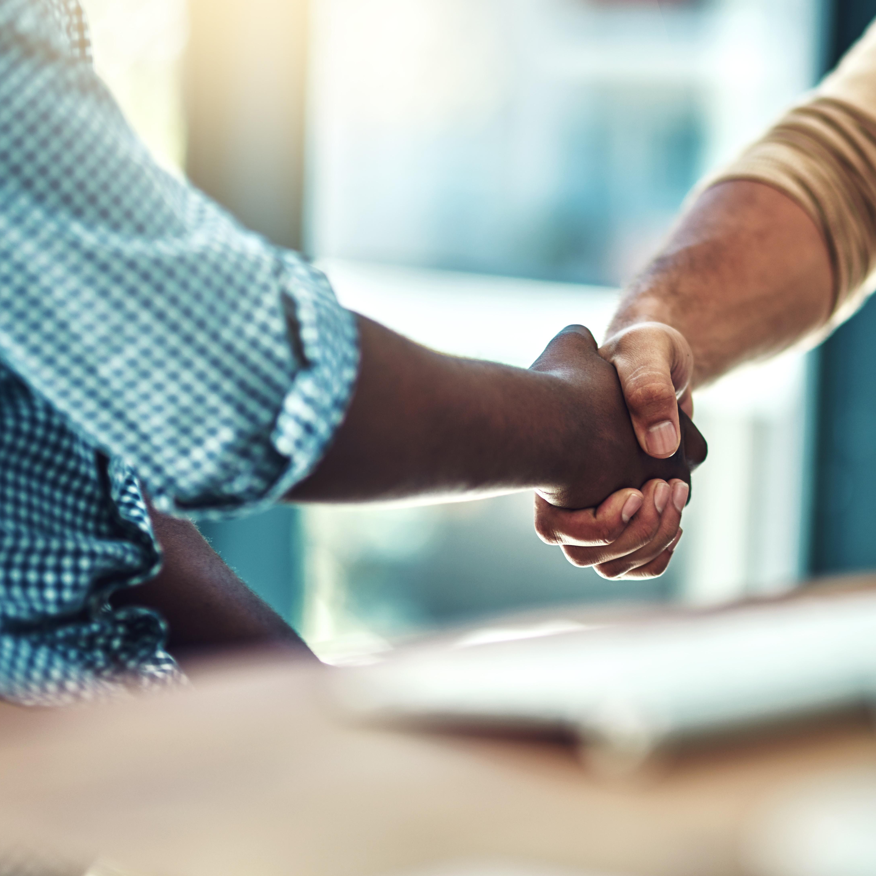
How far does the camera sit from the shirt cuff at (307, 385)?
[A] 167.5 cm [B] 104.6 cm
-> B
